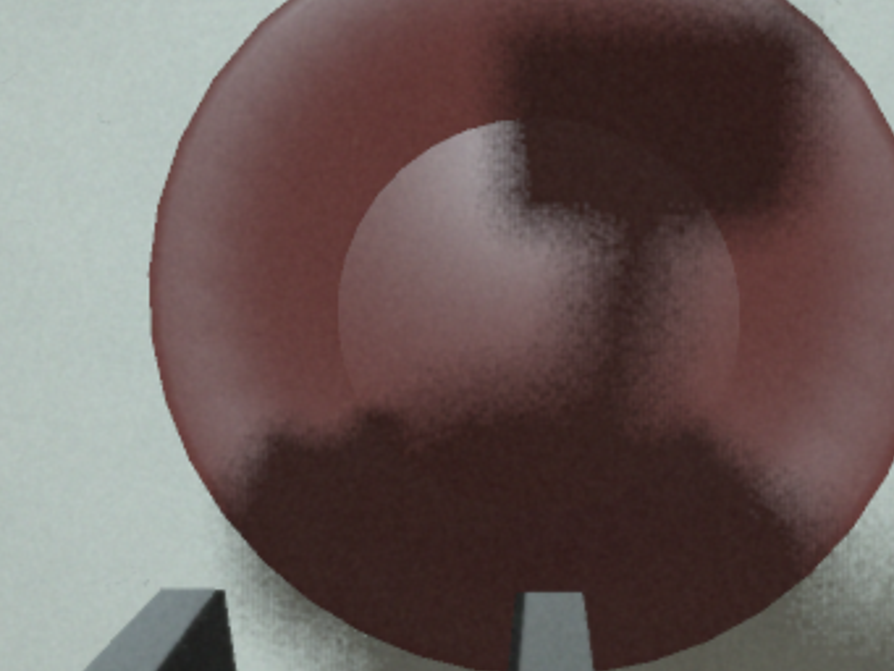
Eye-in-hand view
vertical end effector jog to the plate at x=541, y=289 in wrist frame = Up by 0.03 m
tool-frame up/down offset to pixel x=677, y=121 = Up by 0.06 m
the plate left-right relation to gripper = Right
pixel x=677, y=121 camera range = 0.16 m
